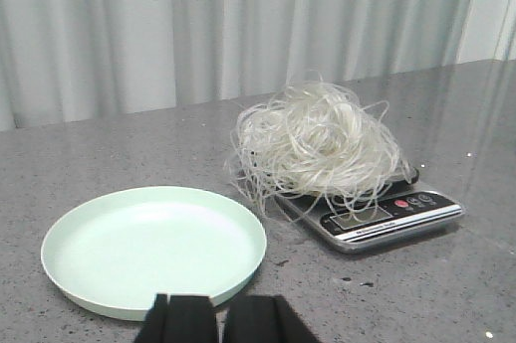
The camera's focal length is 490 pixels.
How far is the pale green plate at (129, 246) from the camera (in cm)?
40.3
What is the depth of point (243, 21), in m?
0.778
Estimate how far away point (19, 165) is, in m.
0.593
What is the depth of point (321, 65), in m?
0.871
